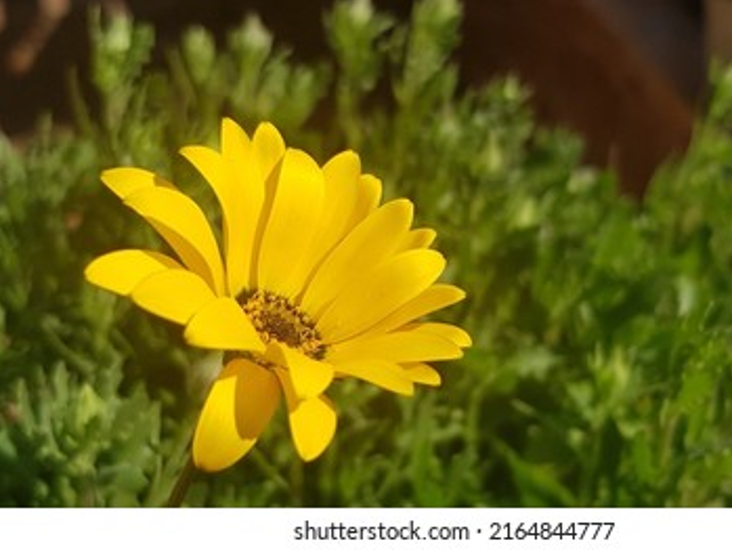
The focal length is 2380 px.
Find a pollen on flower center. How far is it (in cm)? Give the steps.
Pixel: (282, 322)
Endpoints: (240, 294), (324, 351)
Span in the image = sqrt((324 - 240)^2 + (351 - 294)^2) = 102 px
Real span ≈ 1.5 cm
Depth = focal length * real span / span in the image = 2380 * 1.5 / 102 = 35.0 cm
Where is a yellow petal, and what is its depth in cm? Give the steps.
Pixel: (233, 206)
Endpoints: (229, 135), (248, 284)
Span in the image = sqrt((248 - 229)^2 + (284 - 135)^2) = 150 px
Real span ≈ 2.3 cm
Depth = focal length * real span / span in the image = 2380 * 2.3 / 150 = 36.5 cm
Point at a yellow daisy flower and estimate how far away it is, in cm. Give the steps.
Pixel: (284, 284)
Endpoints: (103, 175), (439, 381)
Span in the image = sqrt((439 - 103)^2 + (381 - 175)^2) = 394 px
Real span ≈ 5.9 cm
Depth = focal length * real span / span in the image = 2380 * 5.9 / 394 = 35.6 cm
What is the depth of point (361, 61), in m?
0.467
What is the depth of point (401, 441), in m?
0.439
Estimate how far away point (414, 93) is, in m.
0.470
